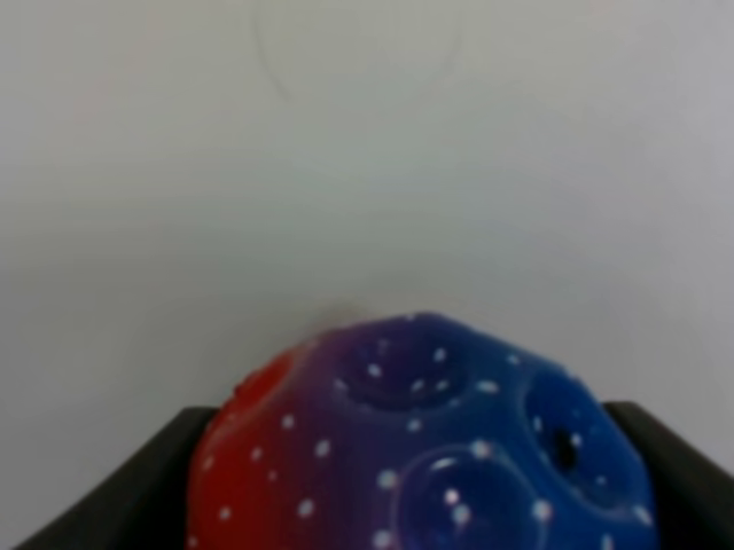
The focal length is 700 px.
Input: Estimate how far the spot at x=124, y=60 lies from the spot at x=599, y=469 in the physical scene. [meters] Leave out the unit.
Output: 0.110
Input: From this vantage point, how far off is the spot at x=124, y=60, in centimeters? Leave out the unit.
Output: 13.5
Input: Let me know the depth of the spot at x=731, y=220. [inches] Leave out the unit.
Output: 5.0
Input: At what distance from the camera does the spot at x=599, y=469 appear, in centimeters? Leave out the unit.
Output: 9.1
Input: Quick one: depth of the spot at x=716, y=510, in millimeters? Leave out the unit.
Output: 85
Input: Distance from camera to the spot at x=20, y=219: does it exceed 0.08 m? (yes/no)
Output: Yes
